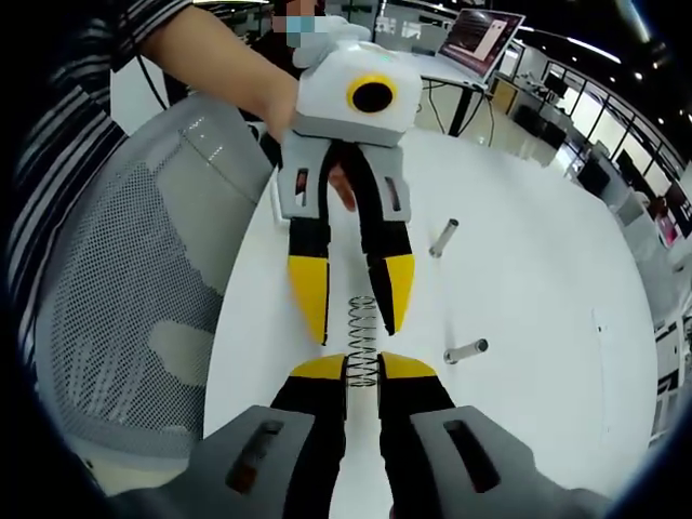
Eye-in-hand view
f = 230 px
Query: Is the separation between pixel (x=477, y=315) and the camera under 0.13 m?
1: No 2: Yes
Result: 1
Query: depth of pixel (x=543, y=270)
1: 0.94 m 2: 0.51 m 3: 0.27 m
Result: 3
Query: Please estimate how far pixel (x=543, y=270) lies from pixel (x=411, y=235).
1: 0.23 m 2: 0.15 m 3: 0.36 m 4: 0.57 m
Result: 1
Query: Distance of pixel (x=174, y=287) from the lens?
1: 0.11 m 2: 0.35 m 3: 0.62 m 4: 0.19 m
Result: 4
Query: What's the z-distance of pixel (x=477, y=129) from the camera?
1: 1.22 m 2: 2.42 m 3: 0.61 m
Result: 2
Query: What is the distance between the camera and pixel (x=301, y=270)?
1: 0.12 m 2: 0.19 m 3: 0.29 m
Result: 1
